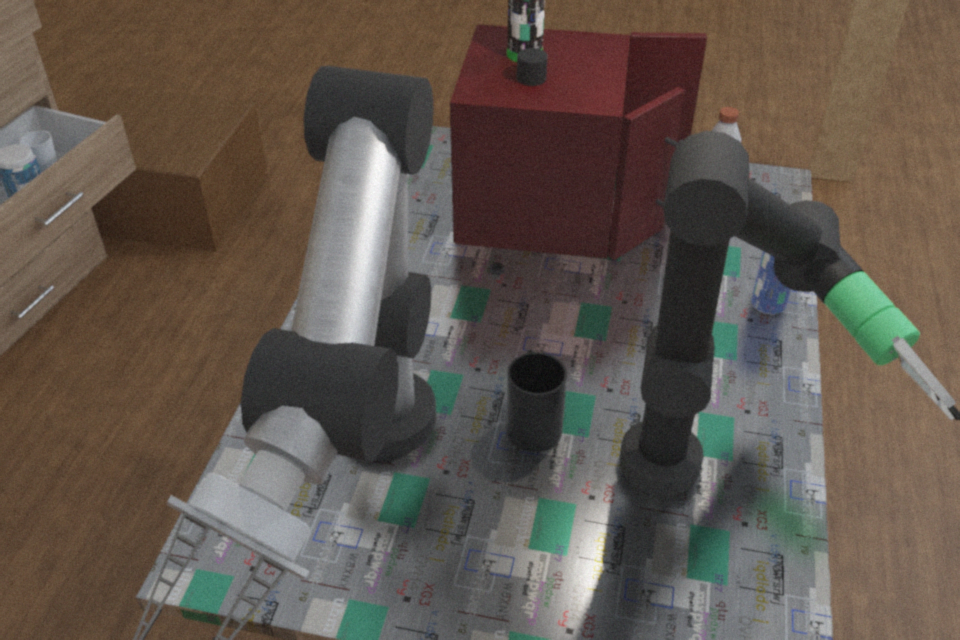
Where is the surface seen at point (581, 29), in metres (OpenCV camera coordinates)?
(0.363, -1.039, 3.512)

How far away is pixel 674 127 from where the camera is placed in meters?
1.479

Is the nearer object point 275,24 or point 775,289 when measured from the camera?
point 775,289

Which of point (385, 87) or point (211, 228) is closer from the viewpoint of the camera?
point (385, 87)

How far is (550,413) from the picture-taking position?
48.45 inches

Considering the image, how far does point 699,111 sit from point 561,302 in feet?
5.977

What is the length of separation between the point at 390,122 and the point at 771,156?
216.6 cm

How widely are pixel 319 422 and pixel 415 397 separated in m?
0.470

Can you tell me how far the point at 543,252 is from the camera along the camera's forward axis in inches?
62.12

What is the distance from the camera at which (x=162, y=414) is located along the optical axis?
2169 millimetres

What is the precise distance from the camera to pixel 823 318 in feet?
7.854

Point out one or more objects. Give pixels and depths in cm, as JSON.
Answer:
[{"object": "mug", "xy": [535, 411], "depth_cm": 122.2}]

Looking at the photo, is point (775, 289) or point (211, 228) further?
point (211, 228)

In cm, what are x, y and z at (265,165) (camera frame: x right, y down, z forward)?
(-61.6, -44.4, 282.0)

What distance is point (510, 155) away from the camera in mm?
1463

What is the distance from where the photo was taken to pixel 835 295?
3.796 feet

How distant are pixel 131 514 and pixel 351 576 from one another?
1.002 meters

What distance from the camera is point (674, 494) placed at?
1220 mm
